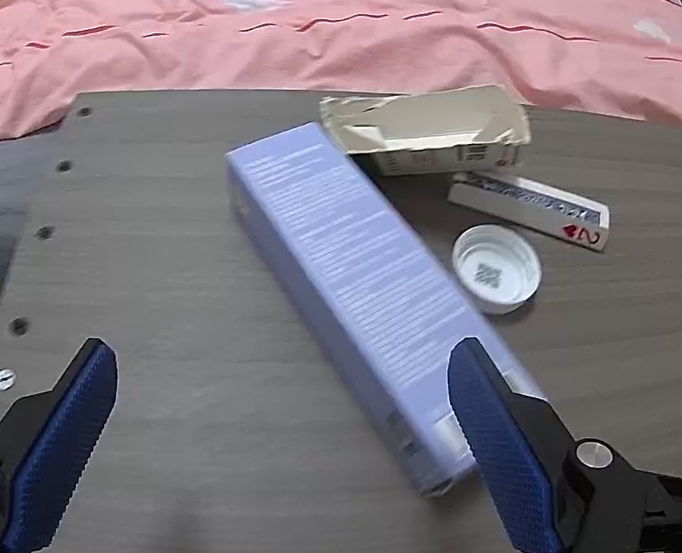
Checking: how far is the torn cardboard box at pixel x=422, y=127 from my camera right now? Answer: ~20.3cm
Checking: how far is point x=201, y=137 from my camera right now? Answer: ~24.8cm
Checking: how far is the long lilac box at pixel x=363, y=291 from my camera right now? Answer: ~17.4cm
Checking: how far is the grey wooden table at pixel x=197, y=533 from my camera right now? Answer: ~15.3cm
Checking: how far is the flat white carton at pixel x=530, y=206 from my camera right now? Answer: ~23.5cm
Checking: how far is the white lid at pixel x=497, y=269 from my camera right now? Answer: ~22.2cm
